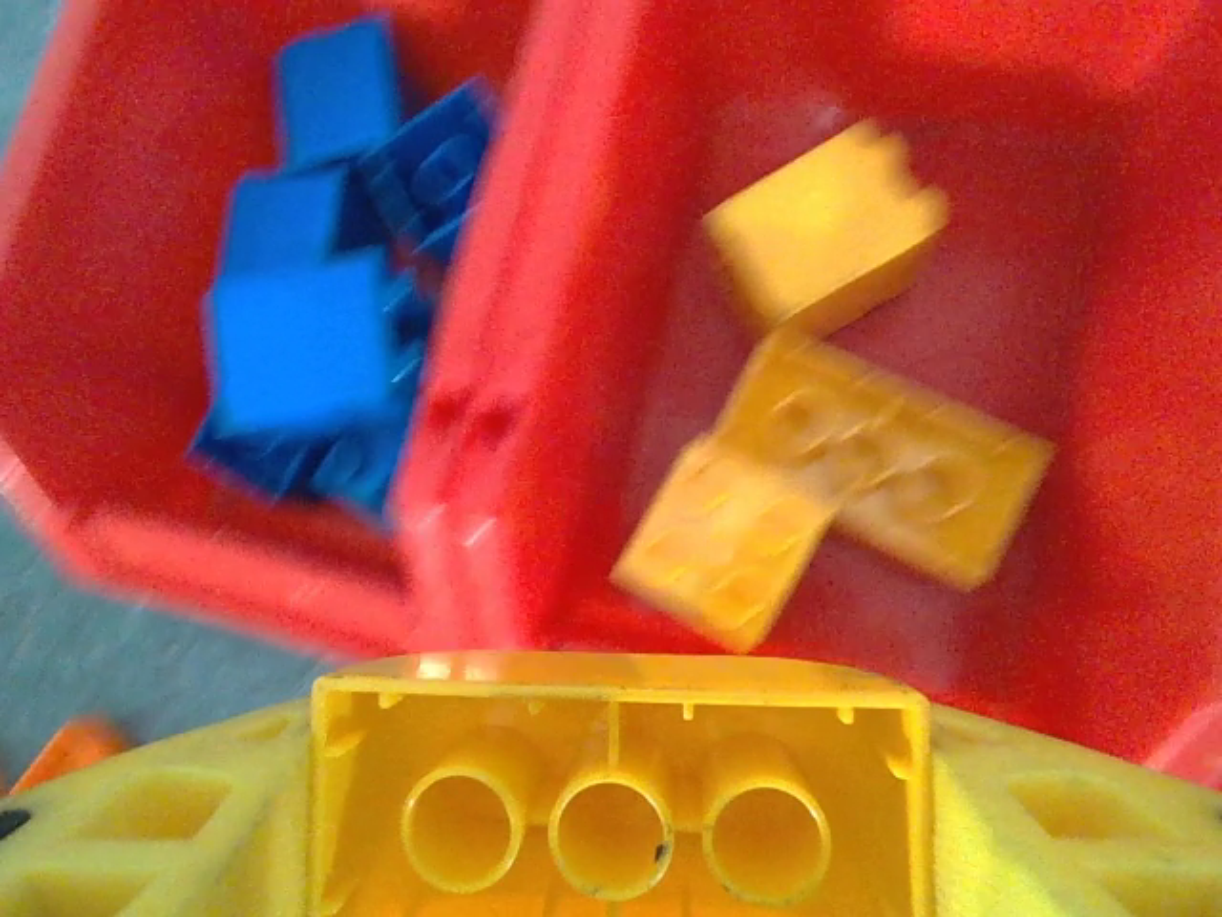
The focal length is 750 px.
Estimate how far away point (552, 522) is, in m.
0.14
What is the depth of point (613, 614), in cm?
15.9
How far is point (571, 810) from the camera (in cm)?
7.6
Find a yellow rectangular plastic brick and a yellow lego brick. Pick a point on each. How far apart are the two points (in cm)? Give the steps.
Yellow rectangular plastic brick: pixel (524, 784), depth: about 7.6 cm
Yellow lego brick: pixel (829, 237), depth: about 16.1 cm
Gap in the image plane: about 9.7 cm
Depth gap = 16.1 - 7.6 = 8.5 cm
Straight-line distance = sqrt(gap in the image plane^2 + depth gap^2) = sqrt(9.7^2 + 8.5^2) = 12.9 cm
